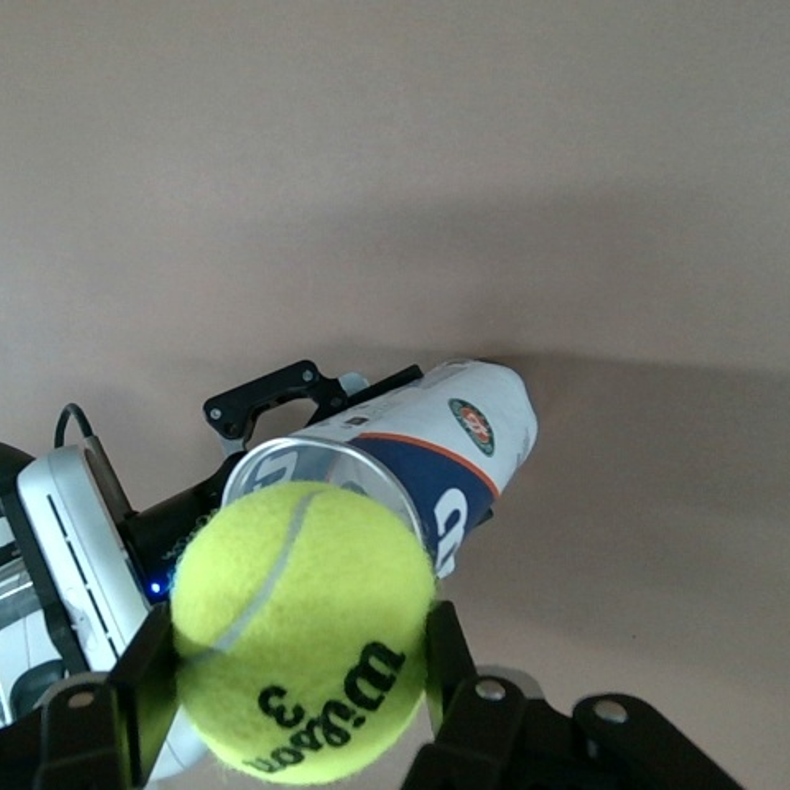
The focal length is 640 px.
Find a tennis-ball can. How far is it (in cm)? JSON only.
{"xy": [433, 448], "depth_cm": 23.6}
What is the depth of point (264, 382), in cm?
32.2
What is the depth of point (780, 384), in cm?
30.9
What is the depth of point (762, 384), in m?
0.313
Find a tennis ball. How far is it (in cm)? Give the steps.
Pixel: (305, 588)
Opposite edges: (173, 618), (423, 646)
Apparent size = √((423 - 173)² + (646 - 618)²) = 252 px
Physical size ≈ 5.4 cm
Distance = focal length · physical size / apparent size = 640 · 5.4 / 252 = 13.7 cm
